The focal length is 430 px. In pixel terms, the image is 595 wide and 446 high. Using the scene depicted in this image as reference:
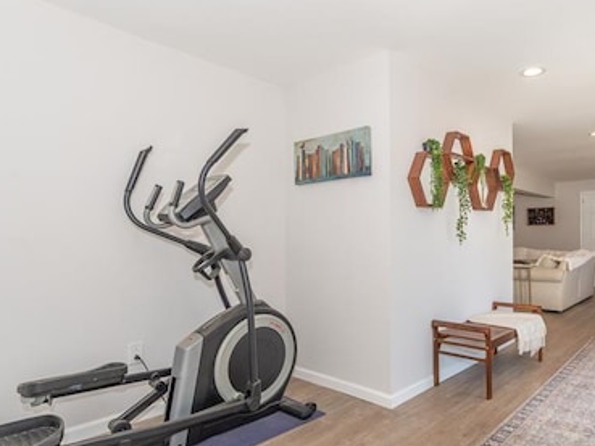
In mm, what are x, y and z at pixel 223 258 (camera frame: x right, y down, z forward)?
(-384, 202, 2536)

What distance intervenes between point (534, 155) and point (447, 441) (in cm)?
505

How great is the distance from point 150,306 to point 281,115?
69.4 inches

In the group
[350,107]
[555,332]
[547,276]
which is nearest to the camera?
[350,107]

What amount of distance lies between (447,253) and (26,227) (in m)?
2.64

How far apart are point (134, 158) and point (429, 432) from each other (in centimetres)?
241

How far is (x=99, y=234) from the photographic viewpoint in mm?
2768

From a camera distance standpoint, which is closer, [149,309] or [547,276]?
[149,309]

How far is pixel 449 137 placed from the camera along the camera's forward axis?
10.3ft

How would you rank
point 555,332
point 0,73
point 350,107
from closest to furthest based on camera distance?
point 0,73
point 350,107
point 555,332

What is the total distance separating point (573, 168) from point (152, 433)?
24.5 ft

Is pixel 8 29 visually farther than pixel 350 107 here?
No

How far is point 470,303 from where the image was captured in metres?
3.47

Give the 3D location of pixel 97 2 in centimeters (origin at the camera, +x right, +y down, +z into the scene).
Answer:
(-101, -116, 257)

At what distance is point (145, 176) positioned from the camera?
2.95m

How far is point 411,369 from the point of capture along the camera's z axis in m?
2.90

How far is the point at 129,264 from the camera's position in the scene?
2870 mm

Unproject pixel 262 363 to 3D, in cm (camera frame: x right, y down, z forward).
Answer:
(-18, 82, 258)

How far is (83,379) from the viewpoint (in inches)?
92.5

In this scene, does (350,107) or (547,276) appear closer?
(350,107)

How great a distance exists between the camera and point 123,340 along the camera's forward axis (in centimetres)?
283

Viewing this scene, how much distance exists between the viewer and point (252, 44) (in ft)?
9.50

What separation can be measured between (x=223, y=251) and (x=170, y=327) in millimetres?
835
